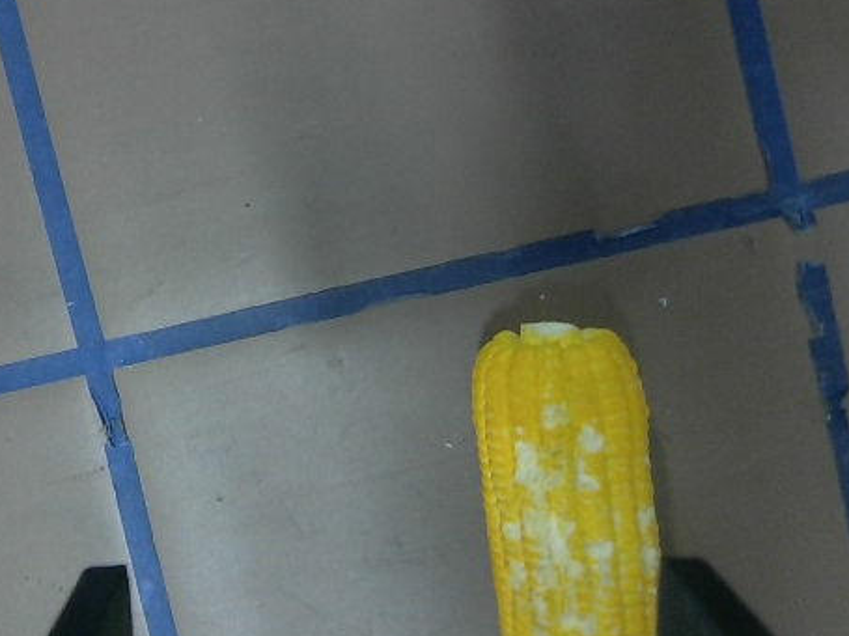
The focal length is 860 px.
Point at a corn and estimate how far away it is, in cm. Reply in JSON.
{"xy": [558, 390], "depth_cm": 24.4}
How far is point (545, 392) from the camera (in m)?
0.245
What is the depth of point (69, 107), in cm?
30.0
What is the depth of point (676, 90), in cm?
28.1
